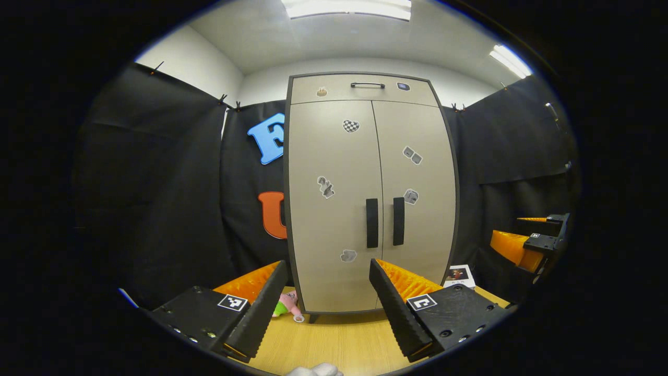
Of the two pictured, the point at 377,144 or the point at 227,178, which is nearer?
the point at 377,144

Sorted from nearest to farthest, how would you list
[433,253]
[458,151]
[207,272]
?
[433,253] → [207,272] → [458,151]

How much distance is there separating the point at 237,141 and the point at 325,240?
874 millimetres

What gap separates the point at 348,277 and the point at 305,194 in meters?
0.31

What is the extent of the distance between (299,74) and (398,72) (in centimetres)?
138.0

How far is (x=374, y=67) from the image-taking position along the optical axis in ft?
3.92

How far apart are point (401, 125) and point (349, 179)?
25.6cm

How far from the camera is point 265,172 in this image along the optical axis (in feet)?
2.88

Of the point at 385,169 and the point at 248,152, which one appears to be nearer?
the point at 385,169

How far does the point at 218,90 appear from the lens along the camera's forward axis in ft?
3.29

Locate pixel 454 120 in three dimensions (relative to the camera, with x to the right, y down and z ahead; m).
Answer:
(0.791, -0.509, 0.769)

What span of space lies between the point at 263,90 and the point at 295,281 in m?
1.69

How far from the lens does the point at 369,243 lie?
16.95 inches

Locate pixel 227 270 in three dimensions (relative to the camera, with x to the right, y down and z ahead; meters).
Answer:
(-0.607, 0.528, 0.726)

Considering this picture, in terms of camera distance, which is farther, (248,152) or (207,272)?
(248,152)

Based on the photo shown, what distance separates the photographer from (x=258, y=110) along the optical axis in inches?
35.76

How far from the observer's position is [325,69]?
122.3 centimetres

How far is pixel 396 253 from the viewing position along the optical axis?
17.38 inches

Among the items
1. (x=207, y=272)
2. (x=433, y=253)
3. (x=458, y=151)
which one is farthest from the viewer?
(x=458, y=151)

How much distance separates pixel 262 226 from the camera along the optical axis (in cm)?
85.7

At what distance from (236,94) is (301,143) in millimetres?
1557

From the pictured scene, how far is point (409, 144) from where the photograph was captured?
446 mm

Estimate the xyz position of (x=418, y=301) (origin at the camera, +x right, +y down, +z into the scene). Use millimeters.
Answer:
(49, 71, 65)
